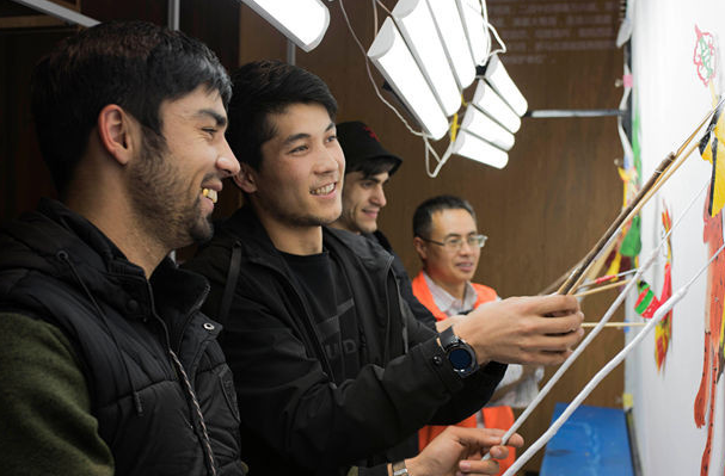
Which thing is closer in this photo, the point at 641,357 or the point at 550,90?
the point at 641,357

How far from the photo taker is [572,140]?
395 centimetres

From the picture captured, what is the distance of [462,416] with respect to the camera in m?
1.37

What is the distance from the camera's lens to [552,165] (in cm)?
399

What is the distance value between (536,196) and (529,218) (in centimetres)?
13

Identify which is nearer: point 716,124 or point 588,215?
point 716,124

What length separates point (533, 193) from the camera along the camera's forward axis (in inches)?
158

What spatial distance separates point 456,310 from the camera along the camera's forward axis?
114 inches

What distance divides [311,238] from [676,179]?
0.73m

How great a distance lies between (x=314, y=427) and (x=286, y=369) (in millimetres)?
106

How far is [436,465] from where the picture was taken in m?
1.08

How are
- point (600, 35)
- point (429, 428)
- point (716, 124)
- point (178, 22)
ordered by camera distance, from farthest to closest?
point (600, 35)
point (178, 22)
point (429, 428)
point (716, 124)

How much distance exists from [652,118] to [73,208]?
5.48 ft

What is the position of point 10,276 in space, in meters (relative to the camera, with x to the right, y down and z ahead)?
(-0.33, 0.04, 0.71)

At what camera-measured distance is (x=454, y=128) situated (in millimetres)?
3045

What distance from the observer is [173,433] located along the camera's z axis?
2.62ft

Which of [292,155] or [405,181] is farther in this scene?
[405,181]

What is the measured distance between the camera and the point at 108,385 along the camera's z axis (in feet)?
2.41

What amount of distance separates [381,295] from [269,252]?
0.86ft

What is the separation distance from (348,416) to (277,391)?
4.8 inches

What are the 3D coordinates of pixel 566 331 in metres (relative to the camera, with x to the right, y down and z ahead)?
(0.30, 0.14, 1.07)

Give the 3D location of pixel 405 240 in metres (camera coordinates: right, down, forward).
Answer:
(0.24, 0.01, 4.22)

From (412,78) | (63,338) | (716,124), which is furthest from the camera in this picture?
(412,78)
